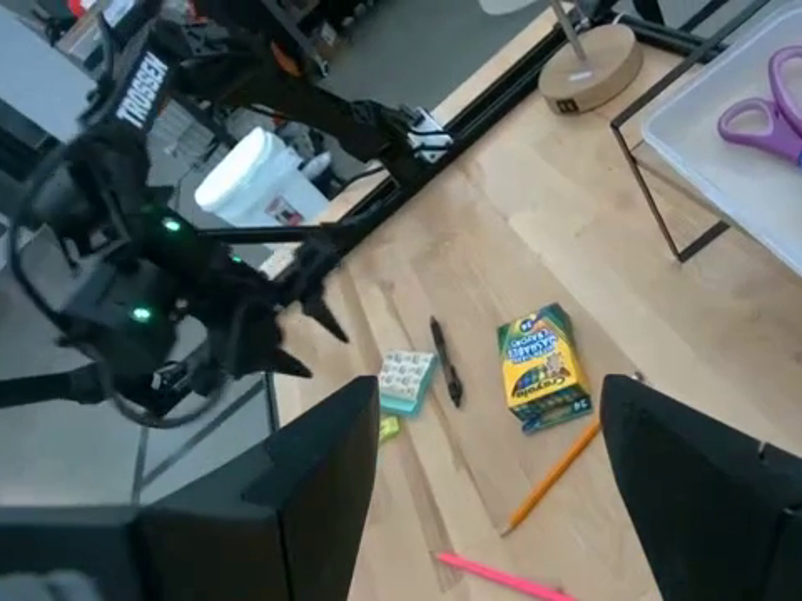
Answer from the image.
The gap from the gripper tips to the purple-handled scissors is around 33.1 centimeters.
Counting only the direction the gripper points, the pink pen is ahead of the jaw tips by 28.6 centimeters.
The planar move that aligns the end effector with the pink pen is 0.2 centimeters to the left and 33.8 centimeters down.
